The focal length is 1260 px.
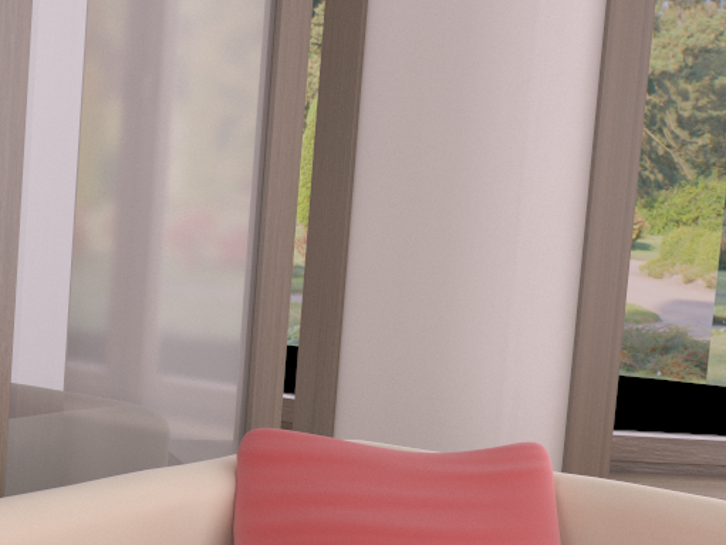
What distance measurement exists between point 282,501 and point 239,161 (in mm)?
669

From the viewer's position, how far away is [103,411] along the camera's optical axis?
73.8 inches

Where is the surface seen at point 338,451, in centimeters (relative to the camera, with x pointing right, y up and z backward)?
(-3, -25, -178)

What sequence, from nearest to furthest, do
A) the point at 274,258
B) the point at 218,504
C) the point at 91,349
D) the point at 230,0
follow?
the point at 218,504
the point at 91,349
the point at 230,0
the point at 274,258

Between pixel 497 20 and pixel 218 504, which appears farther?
pixel 497 20

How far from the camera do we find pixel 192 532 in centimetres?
165

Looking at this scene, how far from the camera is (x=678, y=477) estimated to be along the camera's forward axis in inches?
145

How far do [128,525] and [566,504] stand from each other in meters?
0.67

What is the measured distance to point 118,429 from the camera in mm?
1909

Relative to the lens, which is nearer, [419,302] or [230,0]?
[230,0]

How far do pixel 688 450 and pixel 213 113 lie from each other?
86.3 inches

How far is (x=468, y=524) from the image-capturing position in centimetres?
173

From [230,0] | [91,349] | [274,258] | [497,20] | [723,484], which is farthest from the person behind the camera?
[723,484]

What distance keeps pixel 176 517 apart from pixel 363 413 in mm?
1828

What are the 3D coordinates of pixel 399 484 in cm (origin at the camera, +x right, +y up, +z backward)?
(5, -30, -176)

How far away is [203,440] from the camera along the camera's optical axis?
6.92ft

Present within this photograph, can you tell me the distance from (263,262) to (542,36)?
1.32m

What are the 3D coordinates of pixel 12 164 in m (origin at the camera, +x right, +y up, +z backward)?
(-0.46, 0.14, -1.66)

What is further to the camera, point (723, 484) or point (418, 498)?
point (723, 484)

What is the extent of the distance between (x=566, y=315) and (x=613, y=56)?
66cm

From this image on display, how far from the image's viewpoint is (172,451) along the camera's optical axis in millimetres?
2034

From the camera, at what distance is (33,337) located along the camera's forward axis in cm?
173

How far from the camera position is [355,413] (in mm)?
3443
